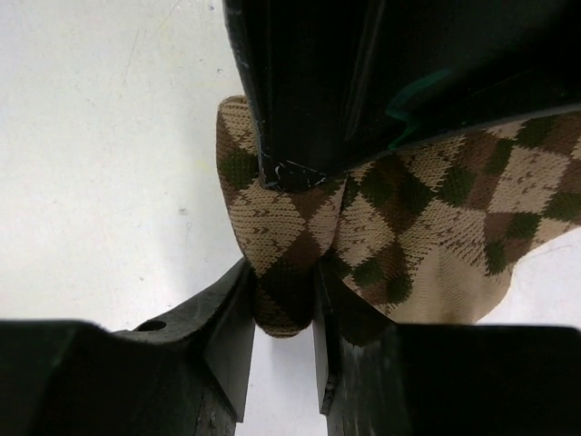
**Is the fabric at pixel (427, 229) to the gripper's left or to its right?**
Right, no doubt.

